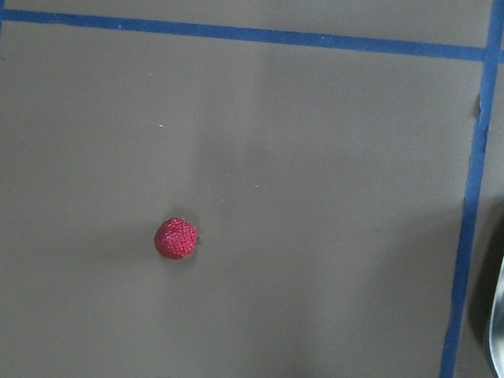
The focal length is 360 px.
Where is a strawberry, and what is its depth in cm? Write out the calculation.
Pixel: (176, 238)
Endpoints: (155, 235), (196, 241)
Apparent size = sqrt((196 - 155)**2 + (241 - 235)**2) = 41 px
True size ~ 3.0 cm
Depth = focal length * true size / apparent size = 360 * 3.0 / 41 = 26.3 cm
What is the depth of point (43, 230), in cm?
30.3
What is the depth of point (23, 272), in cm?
30.5
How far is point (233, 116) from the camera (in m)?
0.28
